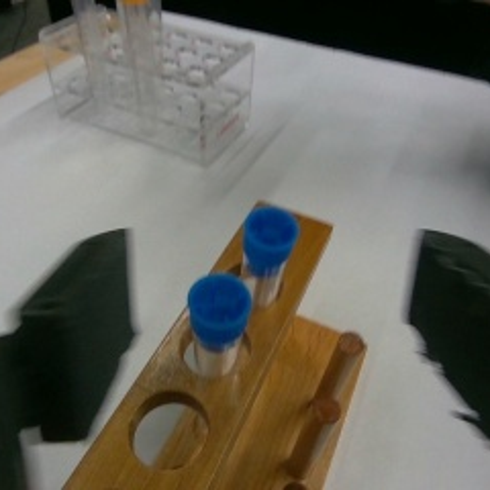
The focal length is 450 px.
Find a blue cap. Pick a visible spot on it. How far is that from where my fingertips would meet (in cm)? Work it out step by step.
Where the fingertips would meet: at (268, 275), depth ~ 11.4 cm
Blue cap: at (219, 299), depth ~ 11.0 cm
Ahead = object depth - fingertip depth = 11.0 - 11.4 = -0.4 cm
Right of the fingertips ~ -1.2 cm
Down from the fingertips ~ 0.6 cm
Distance = sqrt(ahead**2 + right**2 + down**2) = sqrt((-0.4)**2 + (-1.2)**2 + 0.6**2) = 1.4 cm
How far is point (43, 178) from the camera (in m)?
0.340
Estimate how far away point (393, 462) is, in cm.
20.3
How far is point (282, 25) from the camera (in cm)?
90.5
